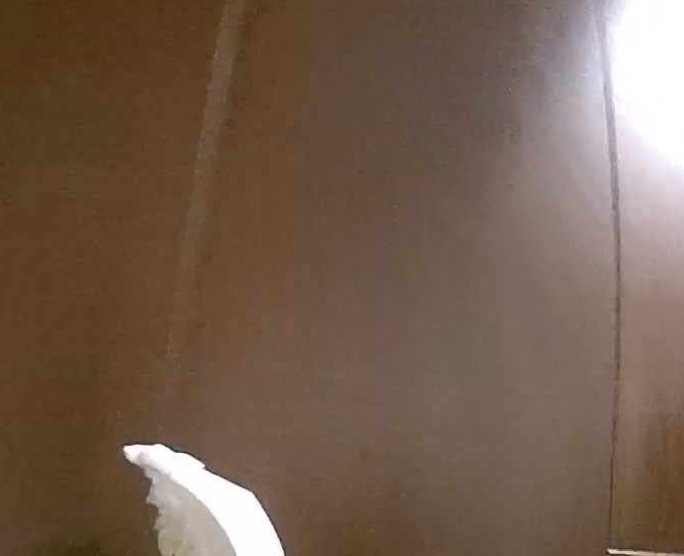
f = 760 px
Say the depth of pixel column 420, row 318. 9.9 inches
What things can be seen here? Brown surface, curved white object, bright glare
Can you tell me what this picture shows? A plain brown surface with a pale stripe and a dark seam fills most of the view, with a bright glare at the upper right and a curved white object poking up from the bottom edge.
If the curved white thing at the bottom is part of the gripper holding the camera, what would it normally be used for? A gripper finger is normally used for grasping and holding things.
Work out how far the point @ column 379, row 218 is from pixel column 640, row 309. 4.0 inches
